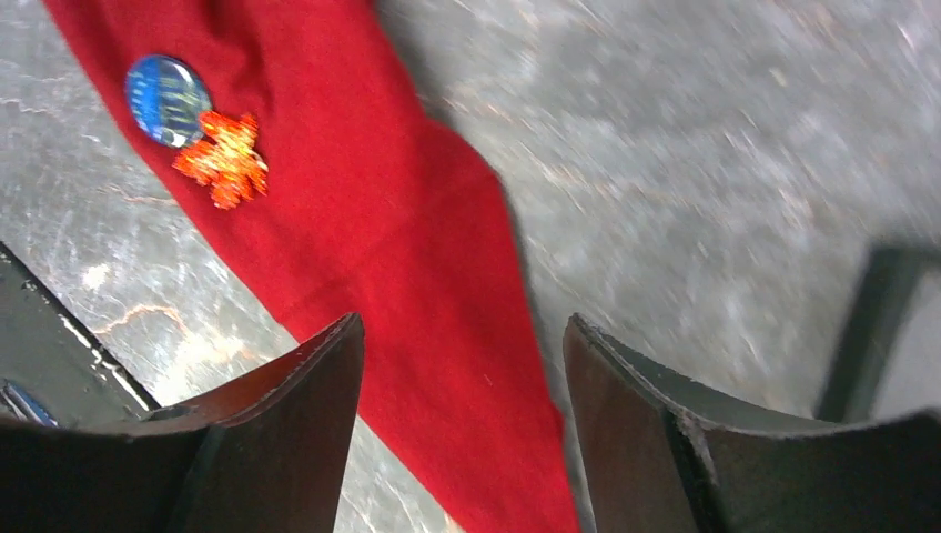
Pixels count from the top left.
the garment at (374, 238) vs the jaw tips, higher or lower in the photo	higher
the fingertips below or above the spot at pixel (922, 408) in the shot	above
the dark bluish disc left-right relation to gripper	left
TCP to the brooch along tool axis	12.1 centimetres
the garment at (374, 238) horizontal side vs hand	left
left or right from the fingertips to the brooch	left
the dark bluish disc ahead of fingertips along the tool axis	12.9 centimetres
